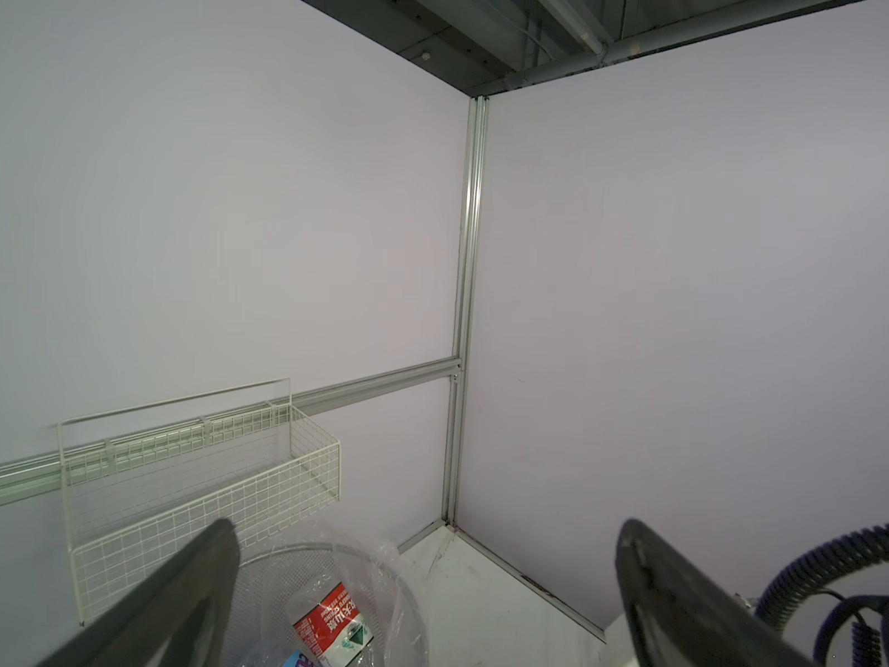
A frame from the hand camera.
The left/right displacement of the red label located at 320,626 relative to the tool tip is 11.8 centimeters to the left.
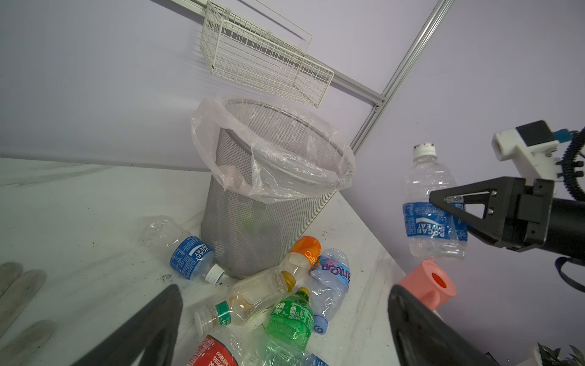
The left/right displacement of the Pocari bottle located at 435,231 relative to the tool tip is 20.2 centimeters to the right.
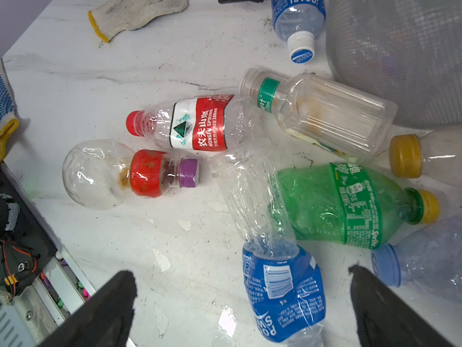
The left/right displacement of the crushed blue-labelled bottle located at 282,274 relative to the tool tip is 3.7 centimeters to the right.
